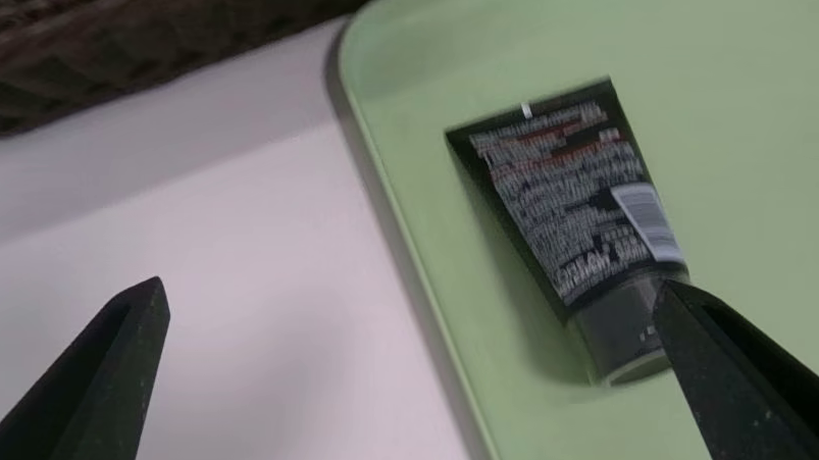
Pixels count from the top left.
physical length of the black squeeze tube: 0.129 meters
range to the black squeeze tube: 0.273 meters
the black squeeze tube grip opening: 0.054 meters
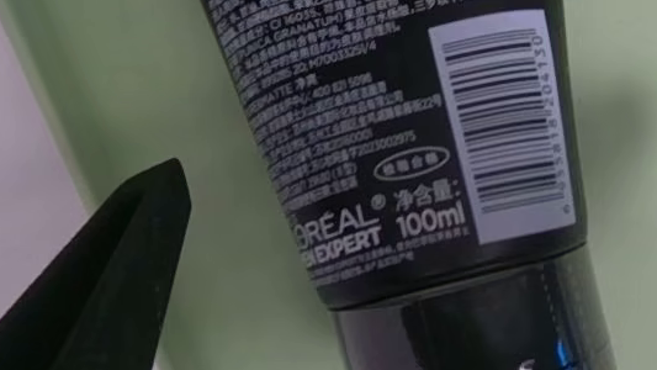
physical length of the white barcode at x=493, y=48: 0.036 meters
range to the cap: 0.126 meters
